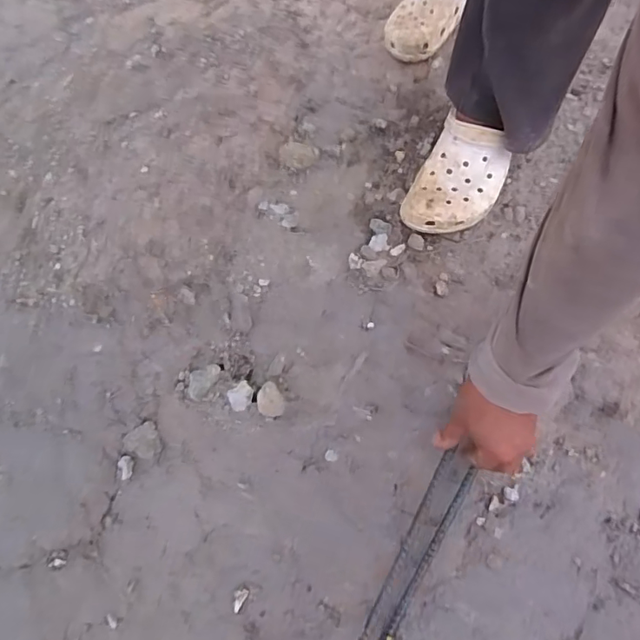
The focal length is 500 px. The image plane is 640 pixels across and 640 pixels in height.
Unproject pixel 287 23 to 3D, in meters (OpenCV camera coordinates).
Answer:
(-0.059, -0.534, 0.900)

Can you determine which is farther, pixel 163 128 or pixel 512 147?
pixel 163 128

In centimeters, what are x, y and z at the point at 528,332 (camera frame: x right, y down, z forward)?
(17.0, 1.0, 40.6)

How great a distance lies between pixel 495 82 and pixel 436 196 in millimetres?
153

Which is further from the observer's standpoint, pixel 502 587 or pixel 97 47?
pixel 97 47

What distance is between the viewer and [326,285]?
696 millimetres

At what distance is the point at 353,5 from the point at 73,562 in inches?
39.77

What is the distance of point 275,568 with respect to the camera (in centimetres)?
55.2

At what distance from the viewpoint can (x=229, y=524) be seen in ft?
1.92

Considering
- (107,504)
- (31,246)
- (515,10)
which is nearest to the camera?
(515,10)

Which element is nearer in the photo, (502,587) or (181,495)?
(502,587)

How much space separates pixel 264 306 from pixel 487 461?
14.16 inches

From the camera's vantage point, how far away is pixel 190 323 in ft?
2.27

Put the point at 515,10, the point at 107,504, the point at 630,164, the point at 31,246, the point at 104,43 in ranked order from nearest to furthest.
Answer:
the point at 630,164, the point at 515,10, the point at 107,504, the point at 31,246, the point at 104,43

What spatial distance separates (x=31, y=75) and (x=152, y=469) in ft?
2.25

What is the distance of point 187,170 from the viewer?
0.74 metres

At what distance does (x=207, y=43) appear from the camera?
84.4cm

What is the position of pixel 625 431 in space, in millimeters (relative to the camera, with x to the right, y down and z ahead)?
(352, 128, 571)

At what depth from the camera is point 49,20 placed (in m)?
0.89

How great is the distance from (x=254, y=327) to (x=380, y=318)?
17.4cm

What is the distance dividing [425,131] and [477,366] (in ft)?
1.45

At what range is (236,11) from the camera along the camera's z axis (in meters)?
0.88

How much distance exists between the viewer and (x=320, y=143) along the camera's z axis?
793 millimetres
